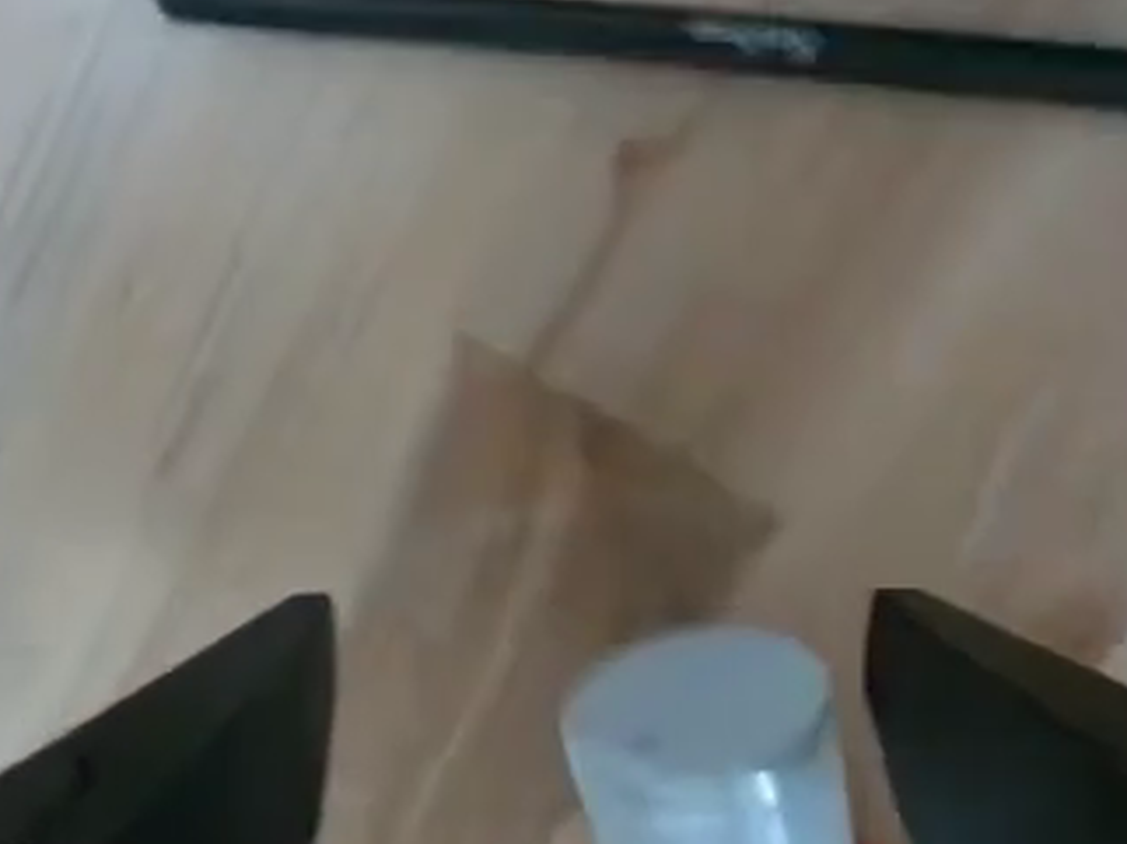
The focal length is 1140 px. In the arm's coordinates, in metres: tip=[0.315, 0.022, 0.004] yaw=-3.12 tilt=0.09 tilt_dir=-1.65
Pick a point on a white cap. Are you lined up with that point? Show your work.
White cap: at (719, 835)
Going straight down, the gripper lands at: (606, 584)
Error right in the image ≈ 0.009 m
Error up in the image ≈ -0.014 m
Image right, in the arm's axes = (cos(yaw), sin(yaw)) = (cos(-3.12), sin(-3.12)) = (-1.000, -0.022)
Image up, in the arm's axes = (-sin(yaw), cos(yaw)) = (0.022, -1.000)
Move = error right * image right + error up * image up = 0.009 * (-1.000, -0.022) + (-0.014) * (0.022, -1.000) = (-0.009, 0.014) m
Goal = tip + move = (0.315, 0.022) + (-0.009, 0.014) = (0.306, 0.036) m
Distance to move = sqrt((-0.009)^2 + 0.014^2) = 0.017 m
Lined up (within 0.02 m)? 0.017 < 0.02, so yes
